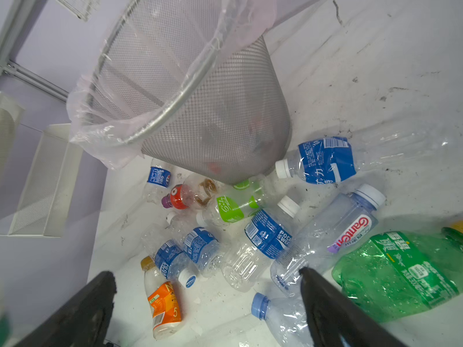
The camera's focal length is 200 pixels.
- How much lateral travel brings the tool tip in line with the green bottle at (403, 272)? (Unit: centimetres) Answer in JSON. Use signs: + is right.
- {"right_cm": 22.8}
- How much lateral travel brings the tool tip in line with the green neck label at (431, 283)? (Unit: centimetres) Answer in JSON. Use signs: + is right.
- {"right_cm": 24.0}
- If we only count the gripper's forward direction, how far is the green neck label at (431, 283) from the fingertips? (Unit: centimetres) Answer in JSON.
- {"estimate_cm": 6.8}
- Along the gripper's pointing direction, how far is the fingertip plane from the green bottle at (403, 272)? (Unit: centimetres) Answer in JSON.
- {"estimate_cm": 8.3}
